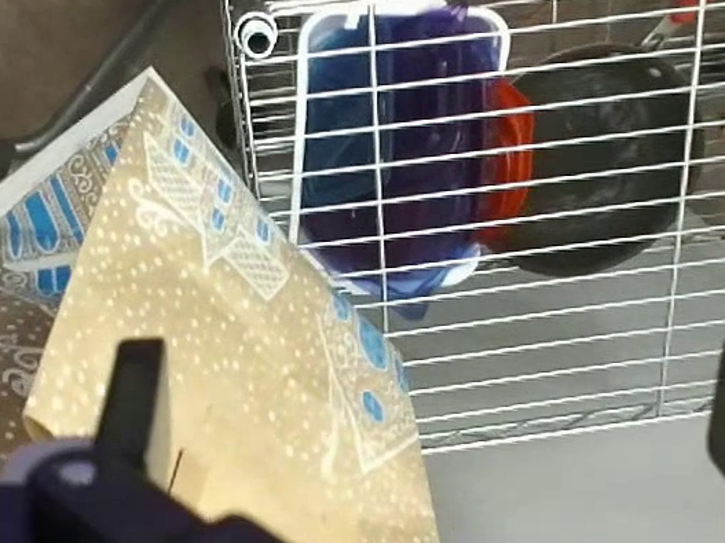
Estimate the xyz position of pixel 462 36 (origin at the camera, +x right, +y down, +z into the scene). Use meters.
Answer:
(0.083, -0.199, 0.868)

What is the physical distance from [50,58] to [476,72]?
3.201 ft

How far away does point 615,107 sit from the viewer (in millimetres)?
1044

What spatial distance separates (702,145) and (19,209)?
0.745 m

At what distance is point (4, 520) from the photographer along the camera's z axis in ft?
0.361

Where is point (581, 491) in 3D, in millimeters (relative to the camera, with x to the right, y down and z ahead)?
(227, 231, 1085)

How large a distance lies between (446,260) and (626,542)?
33.4 centimetres

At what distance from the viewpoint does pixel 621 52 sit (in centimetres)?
103.5

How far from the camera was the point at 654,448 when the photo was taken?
116.1 centimetres

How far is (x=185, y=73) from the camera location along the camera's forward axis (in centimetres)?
168.3

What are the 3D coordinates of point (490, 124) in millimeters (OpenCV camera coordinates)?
(112, -131, 918)

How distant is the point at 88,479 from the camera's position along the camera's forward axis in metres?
0.111

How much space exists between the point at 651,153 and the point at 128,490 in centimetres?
103.1

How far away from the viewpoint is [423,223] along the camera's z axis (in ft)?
3.173

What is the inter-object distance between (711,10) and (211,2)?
85.5 cm

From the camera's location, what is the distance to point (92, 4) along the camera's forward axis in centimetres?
161.5

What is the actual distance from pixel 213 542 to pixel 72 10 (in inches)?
65.00

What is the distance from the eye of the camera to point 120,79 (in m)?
1.576
